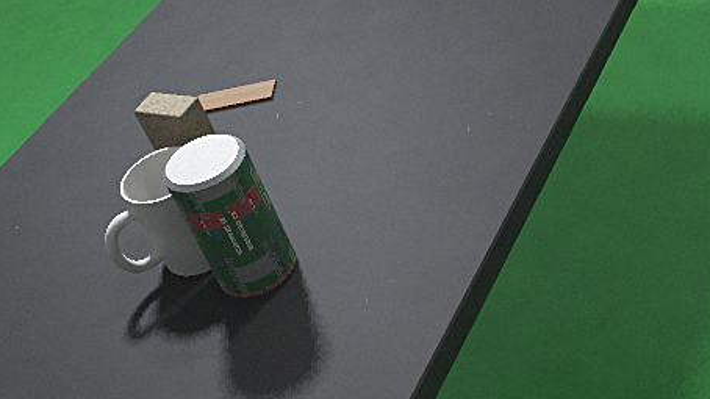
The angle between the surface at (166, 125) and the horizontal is 90 deg.
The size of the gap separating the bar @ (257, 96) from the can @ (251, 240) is 216 mm.
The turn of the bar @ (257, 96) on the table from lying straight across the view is 5 deg.
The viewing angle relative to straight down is 53 deg.
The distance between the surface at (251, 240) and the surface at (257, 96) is 291 mm.
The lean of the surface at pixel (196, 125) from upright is 0 deg.
